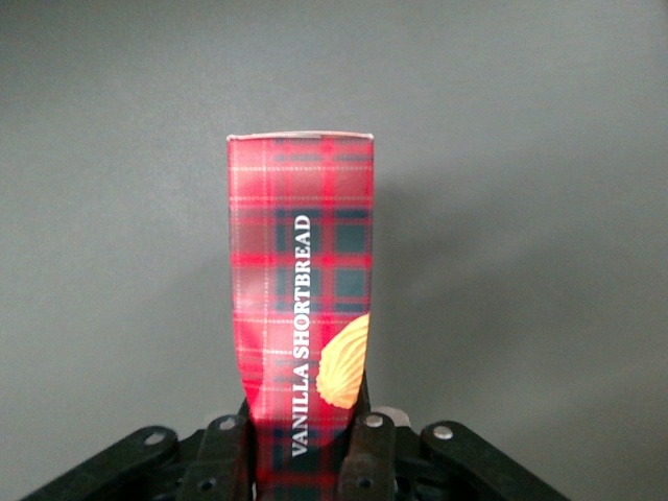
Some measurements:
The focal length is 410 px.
Q: Which has the larger distance to the camera, the point at [292, 120] or the red cookie box at [302, 312]? Answer in a sentence.
A: Of the point at [292, 120] and the red cookie box at [302, 312], the one with the larger depth is the point at [292, 120].
Q: please estimate depth for the point at [219, 237]
In cm, please. Answer in a sentence.
A: The point at [219, 237] appears at a camera distance of 31.6 cm.
Q: How far is the point at [292, 120] away from the red cookie box at [302, 312] in cm? Answer in a sentence.
A: The distance separating the point at [292, 120] and the red cookie box at [302, 312] is roughly 22.3 cm.
Q: Is the point at [88, 27] in excess of 40 cm from the lens? Return a boolean.
A: False
Q: So how far away from us is the point at [277, 81] in this picture in cm? Answer in a sentence.
A: Relative to the camera, the point at [277, 81] sits at a depth of 29.7 cm.
Q: closest to cam between the point at [251, 284] and the point at [492, 334]? Answer in a sentence.
A: In the comparison between the point at [251, 284] and the point at [492, 334], the closer to the camera is the point at [251, 284].
Q: The point at [445, 480] — depth in cm? Answer in a sentence.
A: Looking through the camera, the point at [445, 480] is about 10.1 cm away.
